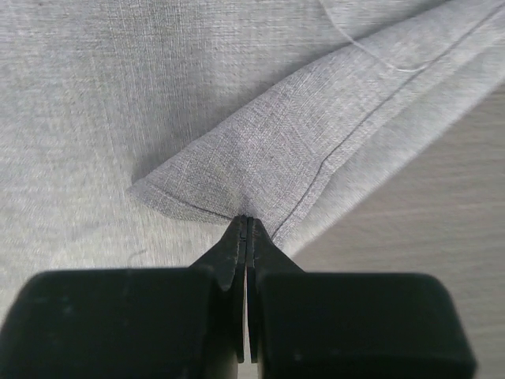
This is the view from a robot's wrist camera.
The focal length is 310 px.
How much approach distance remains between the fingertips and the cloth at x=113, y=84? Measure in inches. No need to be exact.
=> Roughly 2 in.
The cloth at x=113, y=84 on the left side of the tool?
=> Yep.
